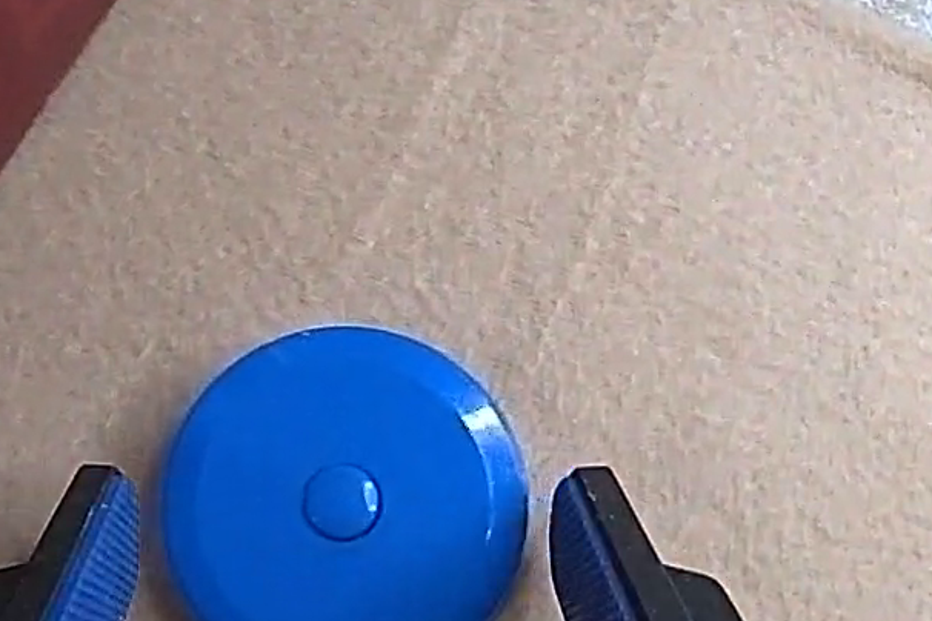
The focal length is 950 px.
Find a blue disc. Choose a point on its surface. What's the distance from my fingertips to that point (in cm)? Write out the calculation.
Where the fingertips would meet: pixel (348, 504), depth: about 12.9 cm
Blue disc: pixel (340, 517), depth: about 12.0 cm
Ahead = object depth - fingertip depth = 12.0 - 12.9 = -0.9 cm
Right of the fingertips: about -0.1 cm
Down from the fingertips: about -0.1 cm
Distance = sqrt(ahead^2 + right^2 + down^2) = sqrt((-0.9)^2 + (-0.1)^2 + (-0.1)^2) = 0.9 cm
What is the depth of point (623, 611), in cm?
8.8
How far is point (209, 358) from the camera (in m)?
0.143
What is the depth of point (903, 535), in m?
0.127
